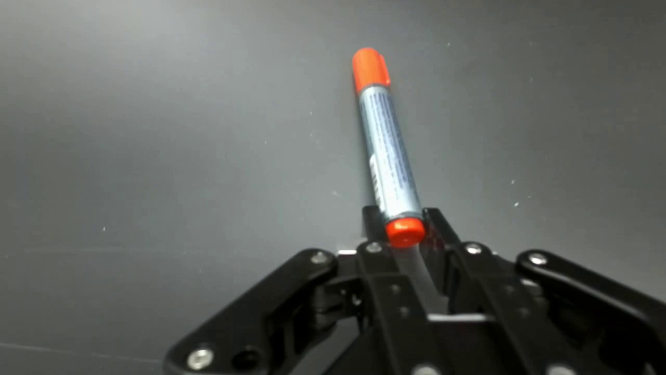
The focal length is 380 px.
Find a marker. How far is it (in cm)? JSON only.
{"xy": [389, 145], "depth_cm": 18.6}
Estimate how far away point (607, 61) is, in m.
0.233
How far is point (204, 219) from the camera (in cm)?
22.4
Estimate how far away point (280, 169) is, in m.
0.229
